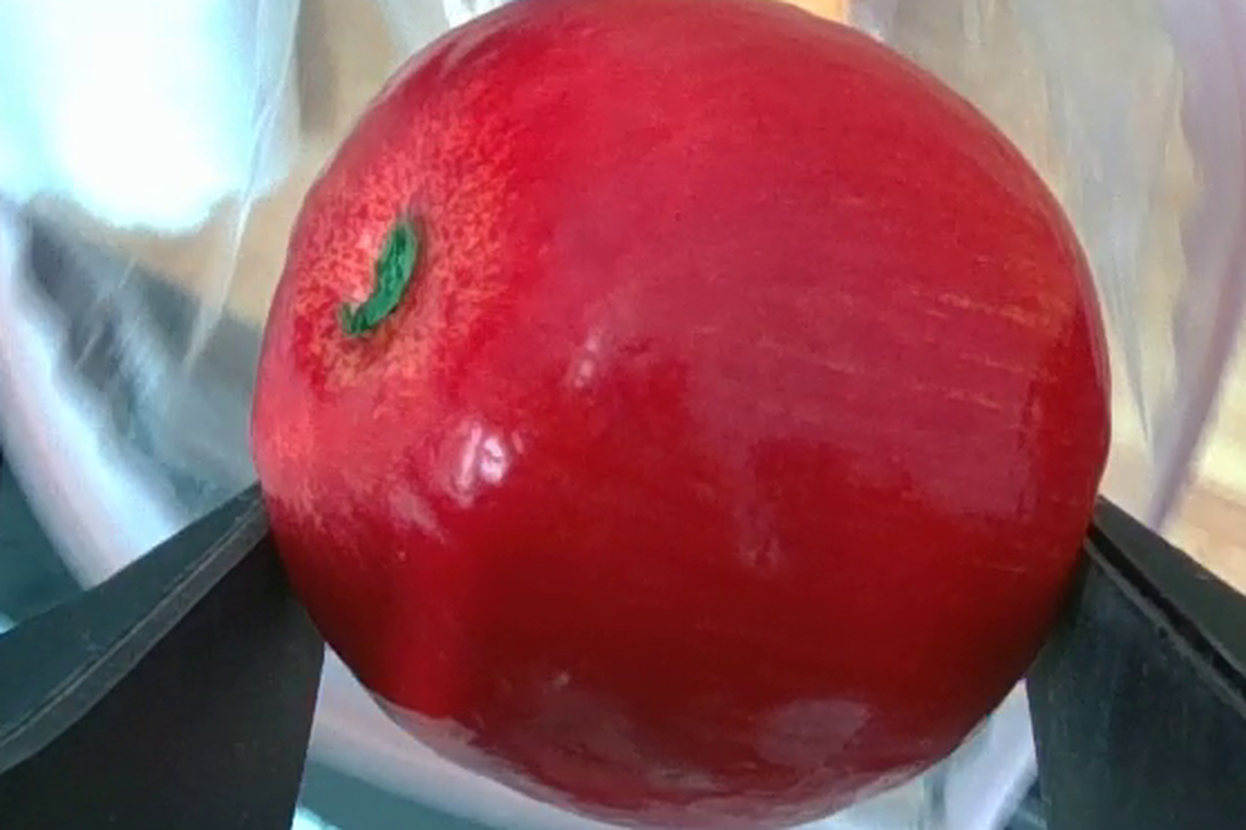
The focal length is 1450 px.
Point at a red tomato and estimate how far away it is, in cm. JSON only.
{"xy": [687, 374], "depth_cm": 10.3}
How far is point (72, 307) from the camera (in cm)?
39.5
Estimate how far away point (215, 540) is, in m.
0.121
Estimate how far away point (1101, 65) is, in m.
0.292
